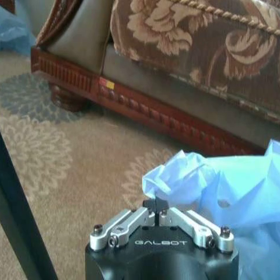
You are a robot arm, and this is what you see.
Distance, the surface at (160, 21) to the surface at (175, 178) (m)? Roughly is fine.
=> Straight-line distance, the surface at (160, 21) to the surface at (175, 178): 0.43 m.
Distance, the surface at (22, 147) to the surface at (86, 162) (m)? Roughly is fine.
=> Straight-line distance, the surface at (22, 147) to the surface at (86, 162): 0.19 m.
Distance, the surface at (13, 17) to the surface at (186, 90) (m)? Roughly is fine.
=> Straight-line distance, the surface at (13, 17) to the surface at (186, 90): 0.89 m.
Seen from the camera, which is farther off, the surface at (160, 21) or the surface at (186, 90)?
=> Measured from the camera, the farther of the surface at (160, 21) and the surface at (186, 90) is the surface at (186, 90).
Does the camera see the surface at (13, 17) from a shorter distance than the surface at (86, 162)?
=> no
